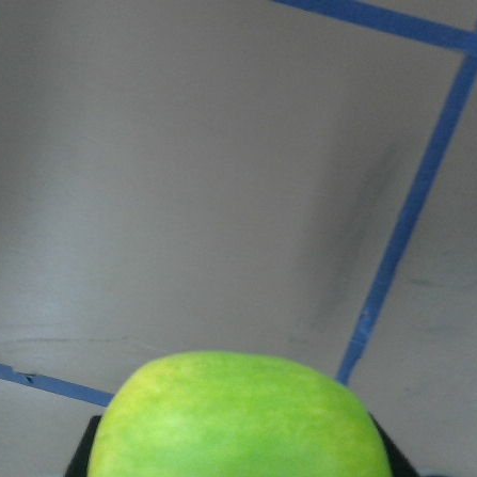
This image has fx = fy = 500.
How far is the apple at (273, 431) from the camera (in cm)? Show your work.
Physical size: about 8.4 cm
Opposite edges: (97, 431), (377, 431)
Apparent size = 377 - 97 = 280 px
Distance from the camera = focal length * physical size / apparent size = 500 * 8.4 / 280 = 15.0 cm
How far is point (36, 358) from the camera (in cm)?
29.5
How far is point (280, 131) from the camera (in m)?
0.255
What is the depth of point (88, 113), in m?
0.259
